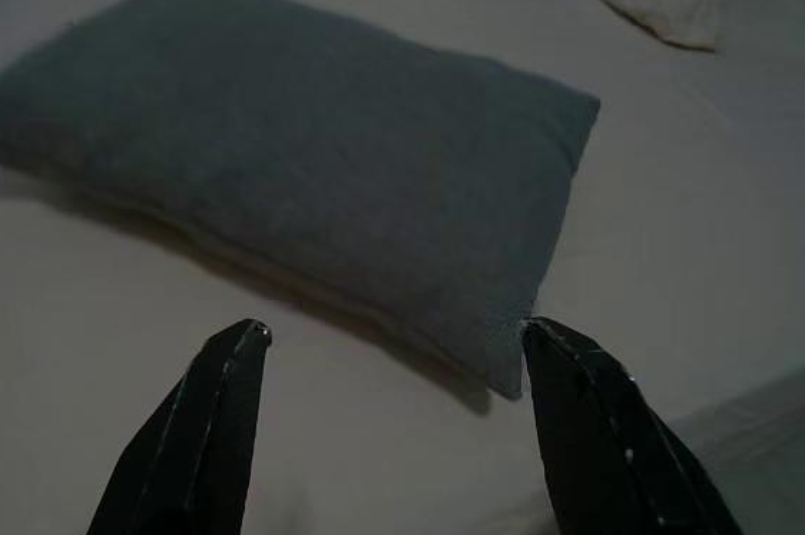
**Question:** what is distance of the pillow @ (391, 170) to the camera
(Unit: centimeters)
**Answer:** 34.4

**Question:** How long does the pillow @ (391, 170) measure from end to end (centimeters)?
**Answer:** 36.0

